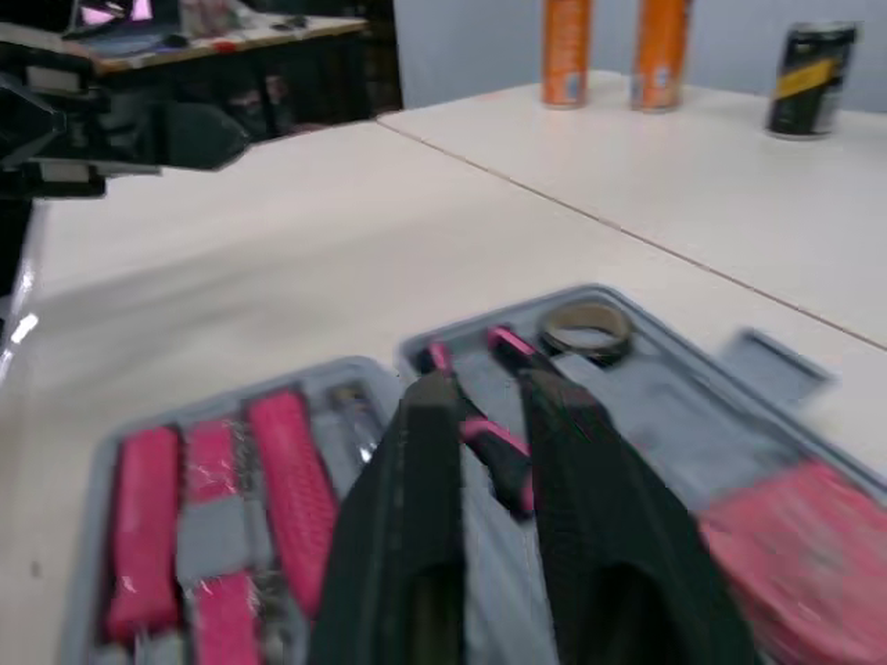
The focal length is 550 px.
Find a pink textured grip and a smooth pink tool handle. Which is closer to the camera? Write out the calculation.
Pink textured grip: pixel (302, 509), depth ≈ 18.4 cm
Smooth pink tool handle: pixel (226, 640), depth ≈ 15.1 cm
Comparison: 15.1 < 18.4
Closer: smooth pink tool handle
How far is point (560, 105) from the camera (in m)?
0.663
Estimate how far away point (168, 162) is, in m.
0.255
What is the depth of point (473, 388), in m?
0.236
